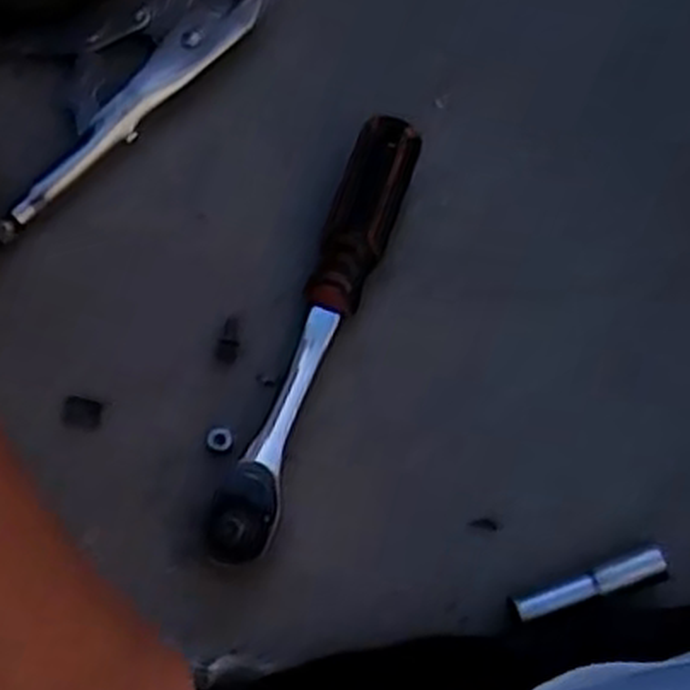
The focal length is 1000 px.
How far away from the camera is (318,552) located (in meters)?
0.501

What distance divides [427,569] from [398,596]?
20 millimetres

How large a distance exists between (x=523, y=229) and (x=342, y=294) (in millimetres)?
103

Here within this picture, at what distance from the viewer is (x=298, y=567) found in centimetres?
49.8

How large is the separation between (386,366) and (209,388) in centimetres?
9.5

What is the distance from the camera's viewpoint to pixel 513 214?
1.764ft

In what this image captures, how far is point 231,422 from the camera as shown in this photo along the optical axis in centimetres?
52.3

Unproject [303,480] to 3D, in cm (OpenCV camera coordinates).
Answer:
(-2.2, 7.0, 51.1)

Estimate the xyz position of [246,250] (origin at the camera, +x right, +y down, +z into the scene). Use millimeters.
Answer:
(-54, -52, 549)

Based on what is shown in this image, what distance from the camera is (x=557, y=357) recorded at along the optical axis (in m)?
0.527

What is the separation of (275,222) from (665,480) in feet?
0.812

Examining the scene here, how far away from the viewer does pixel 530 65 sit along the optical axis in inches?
22.33

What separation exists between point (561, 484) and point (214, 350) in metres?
0.194

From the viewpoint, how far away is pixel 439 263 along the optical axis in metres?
0.531

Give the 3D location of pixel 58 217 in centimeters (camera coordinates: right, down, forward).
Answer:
(-15.9, -7.1, 54.7)

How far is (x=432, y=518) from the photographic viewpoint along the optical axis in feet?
1.670

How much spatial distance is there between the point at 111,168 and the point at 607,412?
11.89 inches

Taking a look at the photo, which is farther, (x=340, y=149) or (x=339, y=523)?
(x=340, y=149)

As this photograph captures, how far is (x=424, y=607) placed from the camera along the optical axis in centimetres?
49.4
